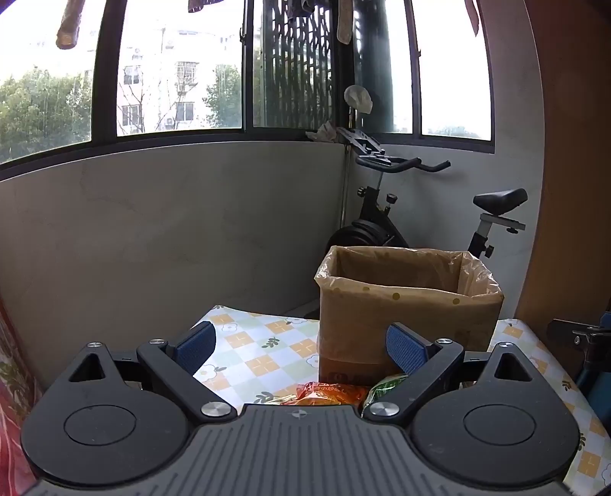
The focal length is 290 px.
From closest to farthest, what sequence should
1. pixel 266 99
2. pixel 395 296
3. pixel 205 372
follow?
pixel 395 296
pixel 205 372
pixel 266 99

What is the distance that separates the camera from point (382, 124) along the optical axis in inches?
63.48

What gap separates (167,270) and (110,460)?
1.210 meters

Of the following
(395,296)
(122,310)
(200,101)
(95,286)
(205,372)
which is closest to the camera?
(395,296)

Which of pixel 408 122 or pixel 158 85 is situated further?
pixel 408 122

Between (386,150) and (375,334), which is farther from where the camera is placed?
(386,150)

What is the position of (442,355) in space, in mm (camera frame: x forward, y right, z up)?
(84, 48, -33)

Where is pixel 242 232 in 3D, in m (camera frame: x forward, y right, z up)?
(1.340, -0.271, 0.123)

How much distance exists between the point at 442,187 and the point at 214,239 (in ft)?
3.756

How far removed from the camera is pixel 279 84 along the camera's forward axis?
1.494 metres

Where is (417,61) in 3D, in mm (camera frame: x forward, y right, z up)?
(1277, 684, 1149)

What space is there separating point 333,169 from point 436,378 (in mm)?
1670

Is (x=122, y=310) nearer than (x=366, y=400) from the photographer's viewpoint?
No

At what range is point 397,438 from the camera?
49 mm

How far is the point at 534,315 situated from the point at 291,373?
0.703 meters

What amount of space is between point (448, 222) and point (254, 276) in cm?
103.8

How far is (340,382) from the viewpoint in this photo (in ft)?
1.486

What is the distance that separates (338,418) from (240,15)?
1.729m

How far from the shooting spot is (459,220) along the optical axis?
127.1 centimetres

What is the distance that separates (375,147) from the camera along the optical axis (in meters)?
1.321

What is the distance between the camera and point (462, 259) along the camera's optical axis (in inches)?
20.30

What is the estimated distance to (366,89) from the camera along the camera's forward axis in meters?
1.613

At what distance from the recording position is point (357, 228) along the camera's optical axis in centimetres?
144.4
